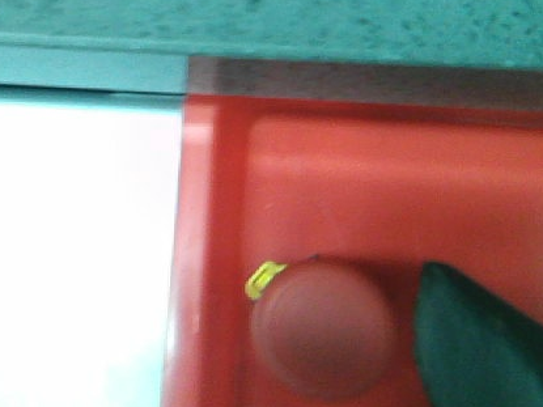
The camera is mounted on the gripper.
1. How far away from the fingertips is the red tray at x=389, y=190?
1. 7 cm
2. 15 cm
2.
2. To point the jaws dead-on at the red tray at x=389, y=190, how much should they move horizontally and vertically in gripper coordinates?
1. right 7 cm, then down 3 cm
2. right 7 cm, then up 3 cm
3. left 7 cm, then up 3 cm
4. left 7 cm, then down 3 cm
1.
